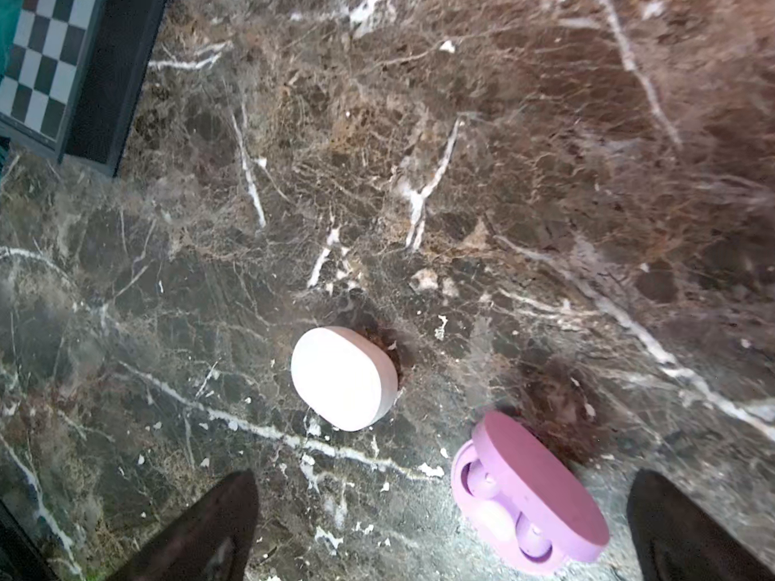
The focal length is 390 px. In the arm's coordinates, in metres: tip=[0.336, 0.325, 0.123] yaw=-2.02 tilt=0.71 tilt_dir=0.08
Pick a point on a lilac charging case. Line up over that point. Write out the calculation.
Lilac charging case: at (533, 513)
Going straight down, the gripper lands at: (494, 434)
Offset right in the image ≈ 0.014 m
Offset up in the image ≈ -0.021 m
Image right, in the arm's axes = (cos(yaw), sin(yaw)) = (cos(-2.02), sin(-2.02)) = (-0.434, -0.901)
Image up, in the arm's axes = (-sin(yaw), cos(yaw)) = (0.901, -0.434)
Move = offset right × image right + offset up × image up = 0.014 × (-0.434, -0.901) + (-0.021) × (0.901, -0.434) = (-0.025, -0.003) m
Goal = tip + move = (0.336, 0.325) + (-0.025, -0.003) = (0.311, 0.322) m
Length of the move = √((-0.025)² + (-0.003)²) = 0.025 m
Lined up already (within 0.02 m)? 0.025 ≥ 0.02, so no
